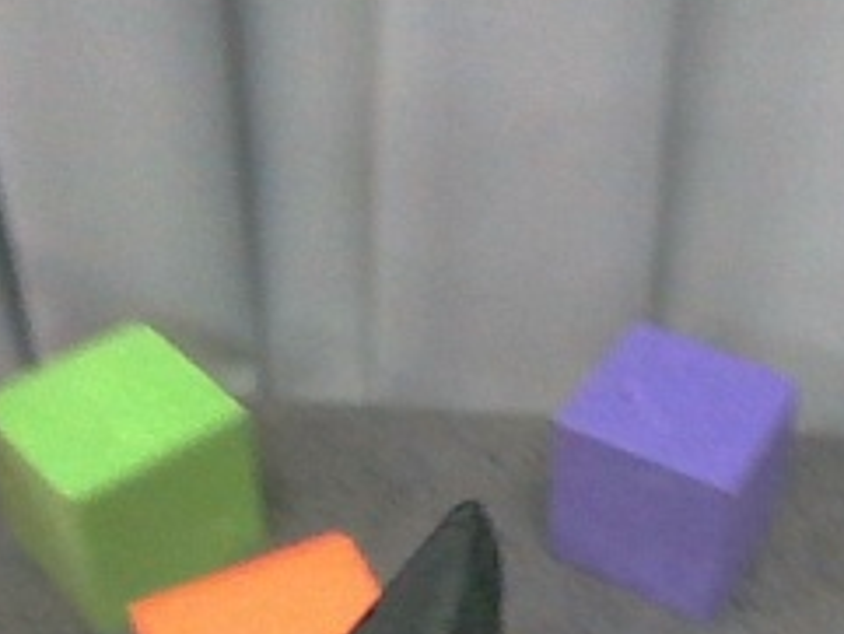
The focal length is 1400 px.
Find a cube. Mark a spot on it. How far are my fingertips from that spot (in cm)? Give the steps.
Where the fingertips would meet: pixel (742, 554), depth ≈ 10.2 cm
Cube: pixel (677, 429), depth ≈ 43.6 cm
Forward = object depth - fingertip depth = 43.6 - 10.2 = 33.4 cm
Right of the fingertips ≈ 1.4 cm
Down from the fingertips ≈ 2.2 cm
Straight-line distance = √(forward² + right² + down²) = √(33.4² + 1.4² + 2.2²) = 33.5 cm
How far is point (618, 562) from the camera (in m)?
0.459
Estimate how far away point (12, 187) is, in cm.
46.4
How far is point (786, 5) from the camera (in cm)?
44.2
